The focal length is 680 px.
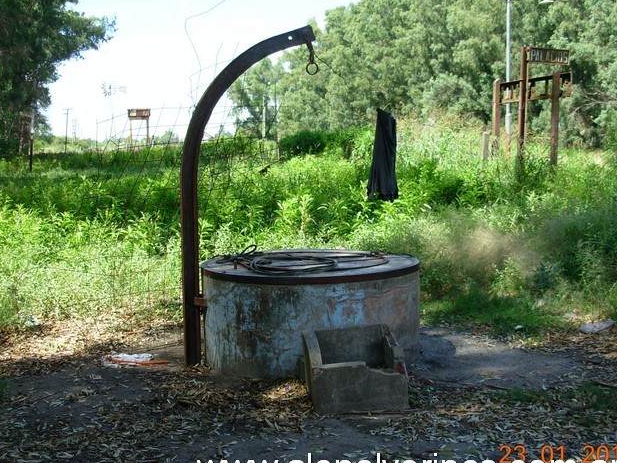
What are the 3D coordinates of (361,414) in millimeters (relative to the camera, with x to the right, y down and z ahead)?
(358, 1235, 4576)

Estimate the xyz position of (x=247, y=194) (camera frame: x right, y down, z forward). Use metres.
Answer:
(-0.98, -0.59, 10.93)

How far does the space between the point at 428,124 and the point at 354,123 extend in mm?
35331

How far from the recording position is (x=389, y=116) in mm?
6861

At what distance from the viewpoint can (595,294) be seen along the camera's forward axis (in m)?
7.14

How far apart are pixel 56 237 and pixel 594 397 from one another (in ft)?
23.6

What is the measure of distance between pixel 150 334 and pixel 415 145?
8.39 m

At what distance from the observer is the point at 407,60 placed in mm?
46557

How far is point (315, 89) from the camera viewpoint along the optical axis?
216 feet

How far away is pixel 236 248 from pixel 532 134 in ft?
29.5

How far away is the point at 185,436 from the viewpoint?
14.1 feet

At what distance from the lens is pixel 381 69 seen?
48.5 metres

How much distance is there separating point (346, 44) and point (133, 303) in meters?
59.7

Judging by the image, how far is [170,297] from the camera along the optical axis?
7.87 metres

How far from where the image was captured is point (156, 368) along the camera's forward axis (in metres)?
5.77

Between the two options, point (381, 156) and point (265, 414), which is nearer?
point (265, 414)

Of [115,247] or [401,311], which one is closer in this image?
[401,311]

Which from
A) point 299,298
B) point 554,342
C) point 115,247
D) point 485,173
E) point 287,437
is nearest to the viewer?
point 287,437

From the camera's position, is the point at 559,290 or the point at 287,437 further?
the point at 559,290

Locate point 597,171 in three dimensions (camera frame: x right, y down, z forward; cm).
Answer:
(428, -89, 1015)

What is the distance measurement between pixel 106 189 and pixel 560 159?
7.88 metres

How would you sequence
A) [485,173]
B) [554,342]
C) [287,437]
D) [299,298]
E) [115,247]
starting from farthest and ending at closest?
[485,173]
[115,247]
[554,342]
[299,298]
[287,437]

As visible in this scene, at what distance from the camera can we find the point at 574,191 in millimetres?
9652
